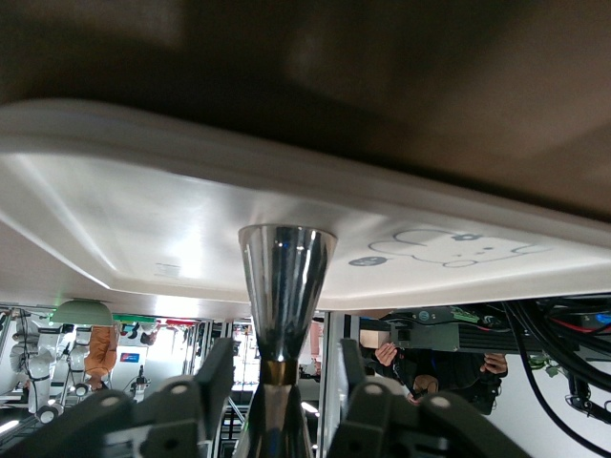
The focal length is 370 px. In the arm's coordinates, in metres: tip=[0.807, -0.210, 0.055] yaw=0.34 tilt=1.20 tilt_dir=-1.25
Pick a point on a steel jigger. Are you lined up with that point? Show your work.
Steel jigger: pixel (287, 258)
Spot straight below the gripper: (292, 250)
Offset right in the picture: about 0.001 m
Offset up in the picture: about 0.040 m (measured parallel to the ground, though from here the point appears below the landing spot)
Picture right, in the arm's axes = (cos(yaw), sin(yaw)) = (cos(0.34), sin(0.34)) = (0.943, 0.333)
Picture up, in the arm's axes = (-sin(yaw), cos(yaw)) = (-0.333, 0.943)
Move = offset right * picture right + offset up * picture up = 0.001 * (0.943, 0.333) + 0.040 * (-0.333, 0.943) = (-0.012, 0.038) m
New position = tip + move = (0.807, -0.210) + (-0.012, 0.038) = (0.795, -0.172) m
Length of the move = sqrt((-0.012)^2 + 0.038^2) = 0.040 m
Lined up (within 0.02 m)? 0.040 >= 0.02, so no
